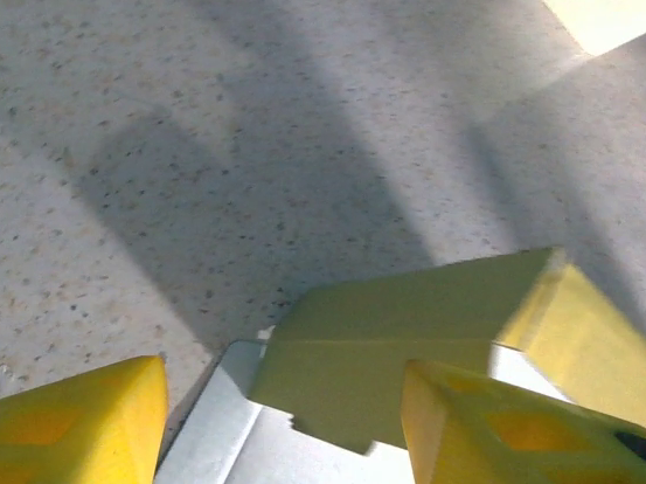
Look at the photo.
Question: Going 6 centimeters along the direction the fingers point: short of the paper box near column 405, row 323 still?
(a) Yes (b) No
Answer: (b)

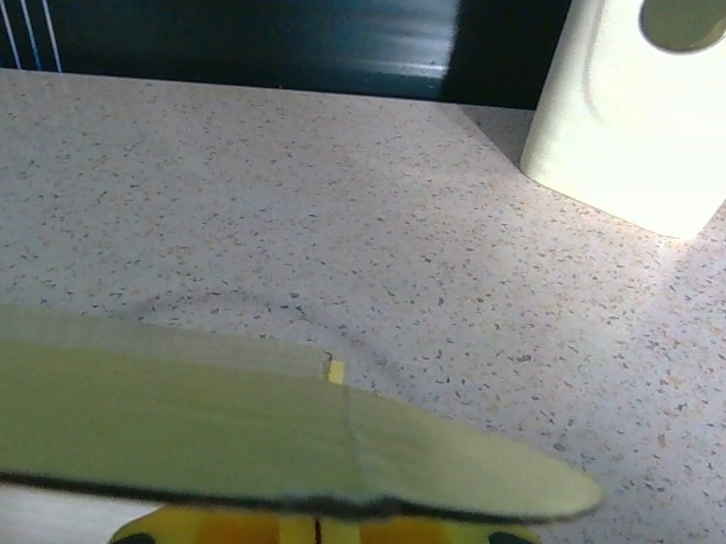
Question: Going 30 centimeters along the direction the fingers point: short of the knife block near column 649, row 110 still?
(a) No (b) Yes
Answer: (a)

